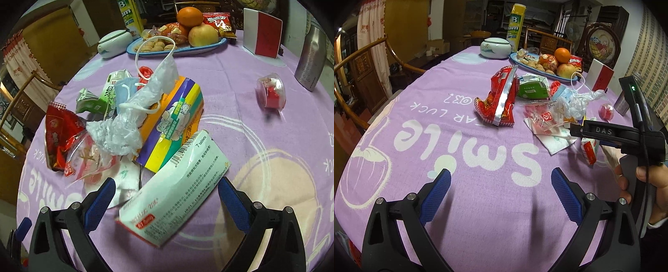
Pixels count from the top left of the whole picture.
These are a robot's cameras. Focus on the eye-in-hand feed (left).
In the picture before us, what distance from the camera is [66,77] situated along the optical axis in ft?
4.278

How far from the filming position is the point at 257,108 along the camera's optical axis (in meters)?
0.149

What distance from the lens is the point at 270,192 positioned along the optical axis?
9.6cm

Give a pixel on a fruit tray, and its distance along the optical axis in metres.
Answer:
[188, 49], 0.225 metres

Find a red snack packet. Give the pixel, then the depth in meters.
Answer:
(61, 134), 0.149 meters

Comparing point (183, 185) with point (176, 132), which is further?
point (176, 132)

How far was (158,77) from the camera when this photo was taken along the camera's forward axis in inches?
3.20

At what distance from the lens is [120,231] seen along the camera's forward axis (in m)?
0.106

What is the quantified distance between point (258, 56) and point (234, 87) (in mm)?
214

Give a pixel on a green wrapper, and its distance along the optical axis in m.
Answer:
(94, 102), 0.154 m

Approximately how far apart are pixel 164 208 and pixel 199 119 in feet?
0.361

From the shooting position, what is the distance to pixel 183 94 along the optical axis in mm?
124

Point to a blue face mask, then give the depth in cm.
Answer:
(124, 94), 12.0 cm

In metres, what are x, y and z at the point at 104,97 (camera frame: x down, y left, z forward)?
(-0.079, 0.111, 0.197)

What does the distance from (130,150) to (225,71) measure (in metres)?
0.222

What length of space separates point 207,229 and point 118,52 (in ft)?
1.679

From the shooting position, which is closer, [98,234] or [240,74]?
[98,234]

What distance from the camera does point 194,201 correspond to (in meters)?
0.093

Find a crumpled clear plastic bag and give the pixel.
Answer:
(127, 123)

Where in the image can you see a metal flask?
[311, 61]

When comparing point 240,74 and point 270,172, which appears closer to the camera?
point 270,172

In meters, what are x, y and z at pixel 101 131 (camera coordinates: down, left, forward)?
(-0.010, 0.060, 0.107)

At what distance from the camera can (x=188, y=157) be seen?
0.100 meters
